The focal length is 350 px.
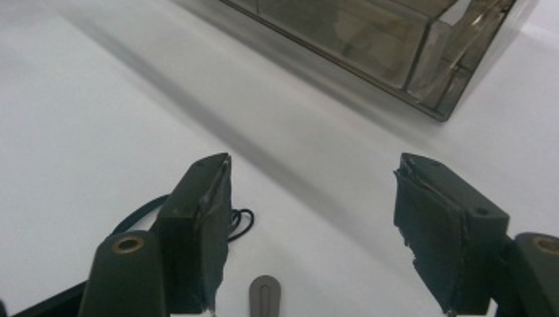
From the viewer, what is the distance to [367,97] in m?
0.220

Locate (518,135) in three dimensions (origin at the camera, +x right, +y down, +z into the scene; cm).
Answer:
(14.0, -1.3, 20.1)

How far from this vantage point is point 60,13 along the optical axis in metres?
0.273

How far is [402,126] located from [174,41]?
0.170m

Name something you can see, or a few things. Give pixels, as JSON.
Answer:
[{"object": "cord", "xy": [238, 218]}]

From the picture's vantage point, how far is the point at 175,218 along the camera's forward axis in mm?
69

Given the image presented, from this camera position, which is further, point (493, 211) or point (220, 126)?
point (220, 126)

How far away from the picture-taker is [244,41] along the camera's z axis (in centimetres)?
25.4

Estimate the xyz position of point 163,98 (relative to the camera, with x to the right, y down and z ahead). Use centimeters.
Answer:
(-7.3, -3.7, 22.0)

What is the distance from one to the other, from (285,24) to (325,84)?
55 millimetres

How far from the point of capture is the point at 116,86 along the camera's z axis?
0.226m

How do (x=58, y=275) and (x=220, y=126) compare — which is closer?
(x=58, y=275)

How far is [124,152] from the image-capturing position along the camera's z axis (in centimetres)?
19.5

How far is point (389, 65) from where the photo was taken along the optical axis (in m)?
0.208

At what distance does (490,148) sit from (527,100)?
5.5 cm

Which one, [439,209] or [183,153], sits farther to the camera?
[183,153]

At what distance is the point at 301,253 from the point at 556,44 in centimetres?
25.3

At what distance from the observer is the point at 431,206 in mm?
80
